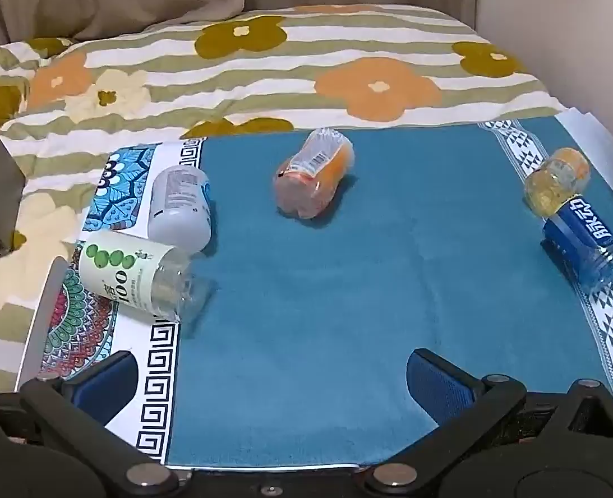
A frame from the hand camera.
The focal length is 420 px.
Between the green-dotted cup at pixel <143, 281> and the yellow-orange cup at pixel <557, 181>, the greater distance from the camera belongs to the yellow-orange cup.
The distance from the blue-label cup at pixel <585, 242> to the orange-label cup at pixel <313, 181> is 27.0 centimeters.
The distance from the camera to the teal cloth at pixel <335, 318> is 35.1 centimeters.
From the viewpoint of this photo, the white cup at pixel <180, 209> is 35.7 centimeters away.
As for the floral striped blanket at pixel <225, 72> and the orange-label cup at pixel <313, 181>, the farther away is the floral striped blanket.
